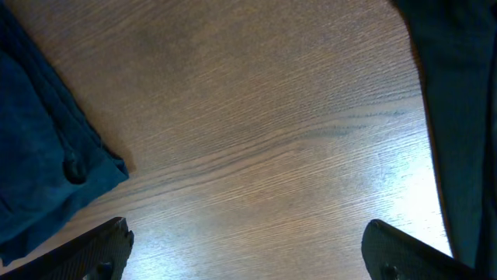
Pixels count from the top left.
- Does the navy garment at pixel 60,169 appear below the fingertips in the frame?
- no
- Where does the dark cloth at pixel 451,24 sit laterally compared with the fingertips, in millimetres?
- right: 161 mm
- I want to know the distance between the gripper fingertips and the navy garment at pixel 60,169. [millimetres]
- 296 mm
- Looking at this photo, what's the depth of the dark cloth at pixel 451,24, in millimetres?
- 196 mm
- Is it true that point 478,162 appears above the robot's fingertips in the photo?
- yes
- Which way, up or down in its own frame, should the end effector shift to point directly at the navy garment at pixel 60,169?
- down
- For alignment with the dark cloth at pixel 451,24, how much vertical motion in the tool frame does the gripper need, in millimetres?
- up: 71 mm
